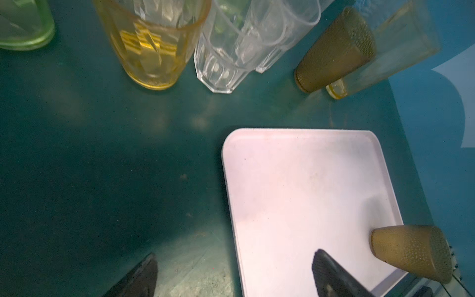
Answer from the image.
the brown tumbler at (413,248) sideways distance from gripper (mm; positive means right) = 265
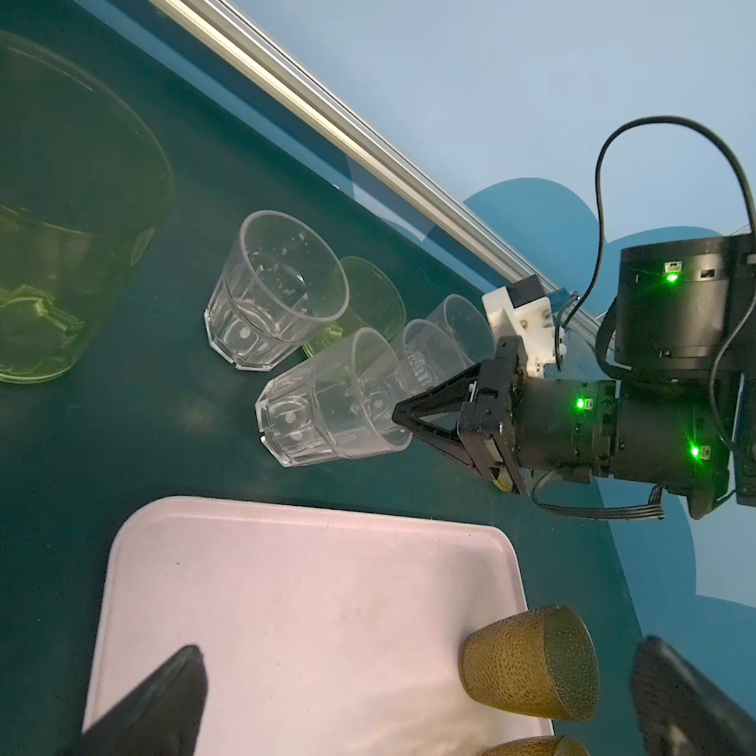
the brown dimpled tumbler at (529,665) sideways distance from gripper (mm; positive means right) = 82
